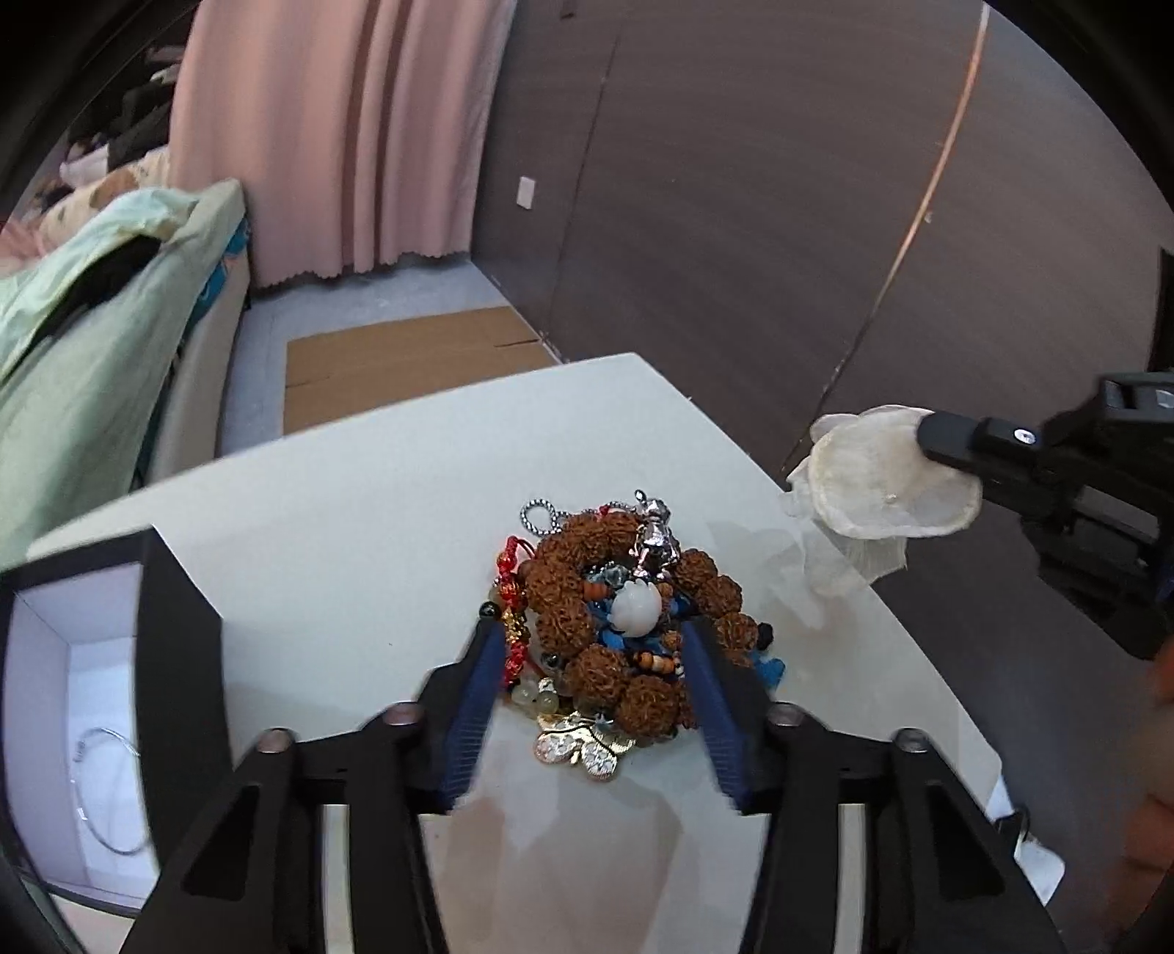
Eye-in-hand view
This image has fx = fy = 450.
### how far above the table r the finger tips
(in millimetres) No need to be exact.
35

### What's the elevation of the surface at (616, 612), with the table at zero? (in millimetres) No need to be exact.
31

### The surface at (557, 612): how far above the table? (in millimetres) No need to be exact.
31

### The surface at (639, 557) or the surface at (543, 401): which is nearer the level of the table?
surface at (543, 401)

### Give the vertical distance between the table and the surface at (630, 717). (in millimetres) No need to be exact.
27

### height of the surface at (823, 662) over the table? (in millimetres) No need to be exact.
0

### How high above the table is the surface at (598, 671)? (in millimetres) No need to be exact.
31

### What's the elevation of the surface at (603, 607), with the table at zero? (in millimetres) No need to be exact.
26

